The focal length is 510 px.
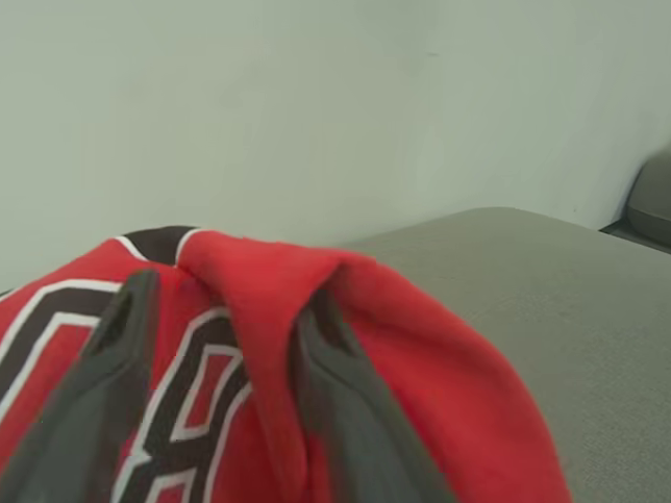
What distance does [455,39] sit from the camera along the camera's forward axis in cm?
64.9

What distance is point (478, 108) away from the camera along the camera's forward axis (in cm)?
74.4

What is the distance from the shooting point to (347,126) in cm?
58.1

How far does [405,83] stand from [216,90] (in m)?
0.256

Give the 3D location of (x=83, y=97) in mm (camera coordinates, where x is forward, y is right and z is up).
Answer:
(371, -192, 120)

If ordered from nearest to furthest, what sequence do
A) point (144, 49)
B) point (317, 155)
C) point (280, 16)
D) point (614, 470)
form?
point (614, 470) → point (144, 49) → point (280, 16) → point (317, 155)

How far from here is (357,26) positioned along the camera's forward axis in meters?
0.531

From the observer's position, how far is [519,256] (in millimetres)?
605

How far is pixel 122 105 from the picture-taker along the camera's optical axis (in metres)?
0.395

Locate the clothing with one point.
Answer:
[420,377]

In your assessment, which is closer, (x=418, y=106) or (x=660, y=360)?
(x=660, y=360)

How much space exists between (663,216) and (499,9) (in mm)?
1251

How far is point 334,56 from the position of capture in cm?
52.7

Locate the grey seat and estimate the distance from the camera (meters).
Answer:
[670, 377], 0.419 meters

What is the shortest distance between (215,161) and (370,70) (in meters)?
0.205

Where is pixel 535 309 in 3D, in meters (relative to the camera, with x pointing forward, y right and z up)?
(0.488, 0.175, -0.052)

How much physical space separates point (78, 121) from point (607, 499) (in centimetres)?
42.7

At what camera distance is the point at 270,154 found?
0.521 m

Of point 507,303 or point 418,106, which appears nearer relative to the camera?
point 507,303
